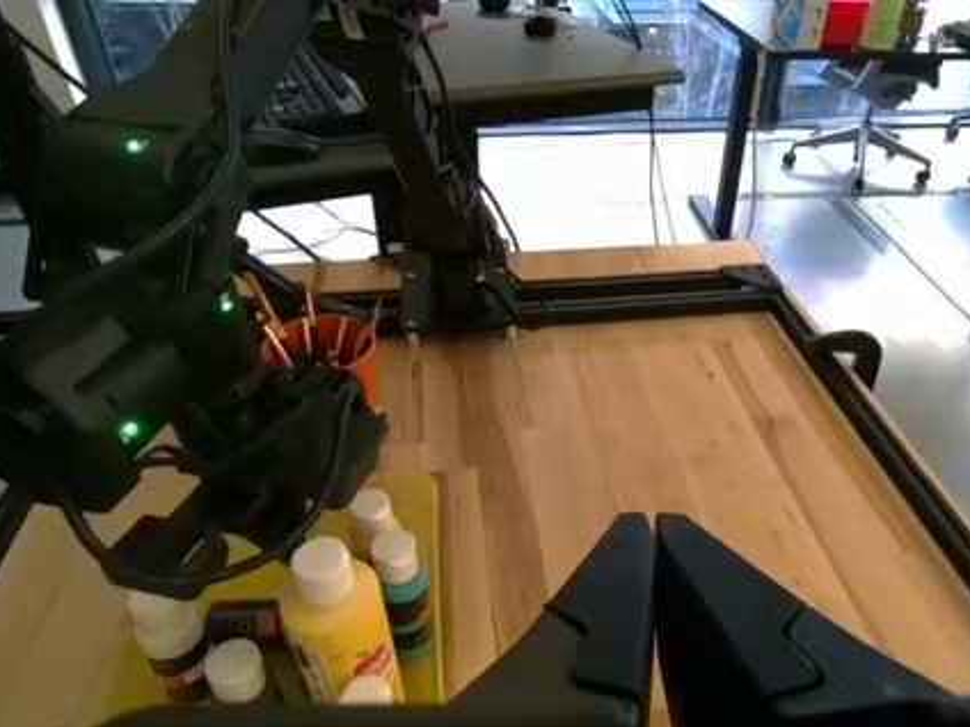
**Question:** will need to grip the white cap at (319, 561), how wide is it
Report lengths in cm. Just the number.
**Answer:** 2.8

